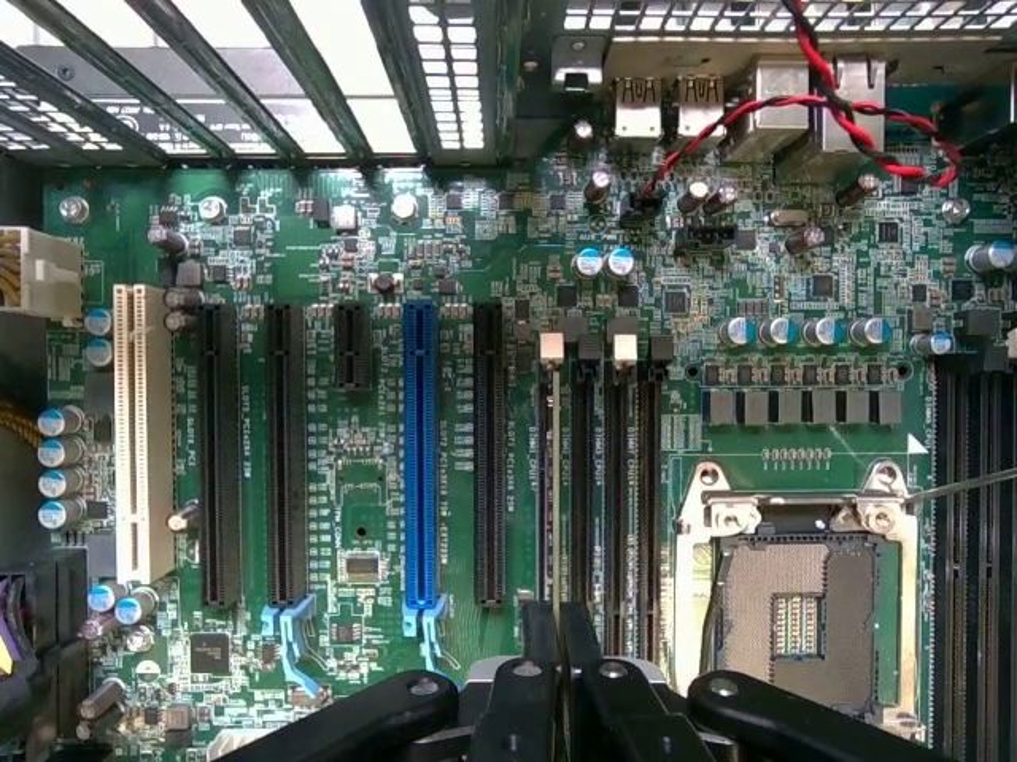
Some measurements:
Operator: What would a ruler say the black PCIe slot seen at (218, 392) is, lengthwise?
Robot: Approx. 8.8 cm.
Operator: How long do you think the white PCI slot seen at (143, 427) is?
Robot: Approx. 8.5 cm.
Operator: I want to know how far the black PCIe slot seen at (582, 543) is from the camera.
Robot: Approx. 19.2 cm.
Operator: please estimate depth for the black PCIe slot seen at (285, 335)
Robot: Approx. 18.3 cm.
